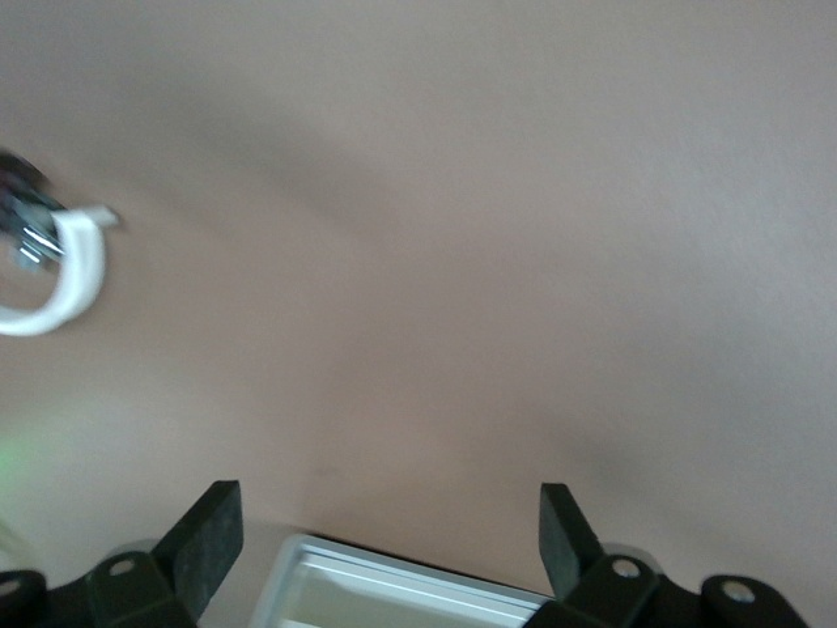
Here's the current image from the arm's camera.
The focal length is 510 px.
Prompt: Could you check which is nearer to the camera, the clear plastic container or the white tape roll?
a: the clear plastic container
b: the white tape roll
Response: b: the white tape roll

